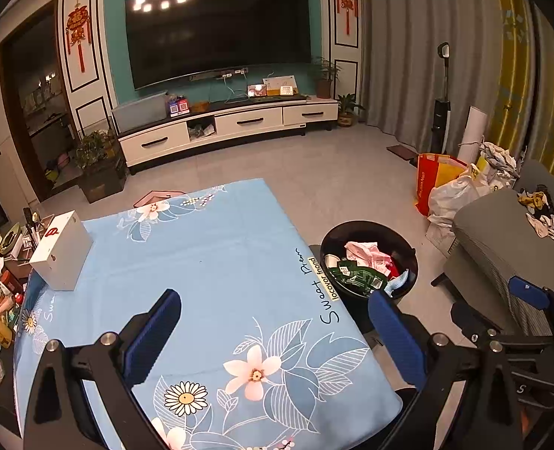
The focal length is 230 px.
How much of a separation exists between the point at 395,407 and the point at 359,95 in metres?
2.850

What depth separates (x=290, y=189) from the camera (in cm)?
141.4

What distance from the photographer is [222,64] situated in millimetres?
1618

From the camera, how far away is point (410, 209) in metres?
1.236

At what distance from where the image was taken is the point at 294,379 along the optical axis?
28.6 cm

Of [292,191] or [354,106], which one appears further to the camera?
[354,106]

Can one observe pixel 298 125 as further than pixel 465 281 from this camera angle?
Yes

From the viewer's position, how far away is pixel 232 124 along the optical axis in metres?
1.799

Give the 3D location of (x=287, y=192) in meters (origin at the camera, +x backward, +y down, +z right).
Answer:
(-1.391, -0.200, 0.066)

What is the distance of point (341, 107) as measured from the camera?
2.232 m

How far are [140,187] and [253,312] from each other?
1606 millimetres

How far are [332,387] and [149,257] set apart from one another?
0.460 m

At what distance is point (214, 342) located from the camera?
1.093 ft

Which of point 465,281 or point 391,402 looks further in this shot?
point 465,281

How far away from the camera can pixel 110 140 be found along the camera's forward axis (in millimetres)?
1522

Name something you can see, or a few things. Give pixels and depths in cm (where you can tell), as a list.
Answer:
- white box (61,249)
- black bin (403,248): 47.9 cm
- TV cabinet (226,126): 179.7 cm
- blue flowered tablecloth (208,256): 47.6 cm

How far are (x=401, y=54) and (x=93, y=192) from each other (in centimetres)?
308.1

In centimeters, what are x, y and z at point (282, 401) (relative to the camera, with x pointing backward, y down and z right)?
(-26.0, 25.5, 1.0)
